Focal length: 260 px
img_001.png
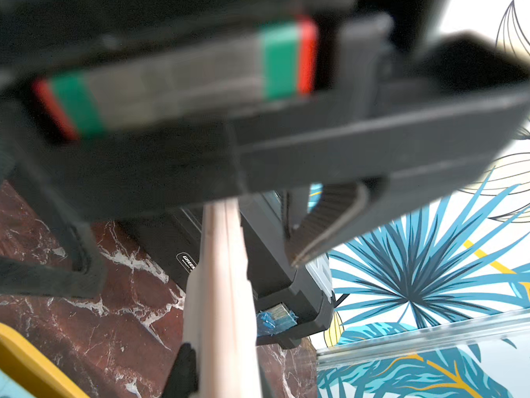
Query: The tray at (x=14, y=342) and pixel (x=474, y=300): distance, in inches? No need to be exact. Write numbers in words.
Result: thirty-three inches
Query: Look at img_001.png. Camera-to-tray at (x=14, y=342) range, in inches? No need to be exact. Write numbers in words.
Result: six inches
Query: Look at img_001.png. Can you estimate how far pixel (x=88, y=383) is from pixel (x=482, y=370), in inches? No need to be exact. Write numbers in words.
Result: thirty inches
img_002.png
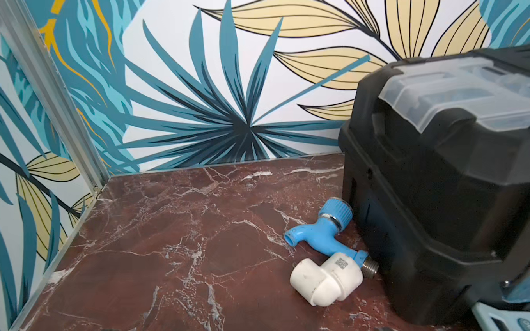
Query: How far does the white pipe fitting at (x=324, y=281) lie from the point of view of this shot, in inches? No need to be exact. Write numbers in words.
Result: ten inches
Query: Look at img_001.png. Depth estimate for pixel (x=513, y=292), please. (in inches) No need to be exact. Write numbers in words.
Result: twenty-six inches
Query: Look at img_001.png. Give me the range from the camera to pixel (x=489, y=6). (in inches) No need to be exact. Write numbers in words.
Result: nineteen inches
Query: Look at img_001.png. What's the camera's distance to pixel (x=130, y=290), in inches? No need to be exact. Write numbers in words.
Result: twelve inches
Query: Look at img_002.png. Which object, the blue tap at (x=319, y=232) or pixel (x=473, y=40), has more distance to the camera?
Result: pixel (x=473, y=40)
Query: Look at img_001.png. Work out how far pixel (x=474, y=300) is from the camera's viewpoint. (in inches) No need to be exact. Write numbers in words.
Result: twenty-seven inches
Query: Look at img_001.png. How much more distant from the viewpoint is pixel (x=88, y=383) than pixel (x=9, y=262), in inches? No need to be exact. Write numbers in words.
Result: seven inches
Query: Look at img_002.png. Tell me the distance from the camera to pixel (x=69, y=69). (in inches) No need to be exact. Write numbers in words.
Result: seventeen inches
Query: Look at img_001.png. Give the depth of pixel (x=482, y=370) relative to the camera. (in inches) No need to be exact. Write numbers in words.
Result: twenty-five inches
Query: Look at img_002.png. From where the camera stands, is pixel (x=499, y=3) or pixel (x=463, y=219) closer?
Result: pixel (x=463, y=219)
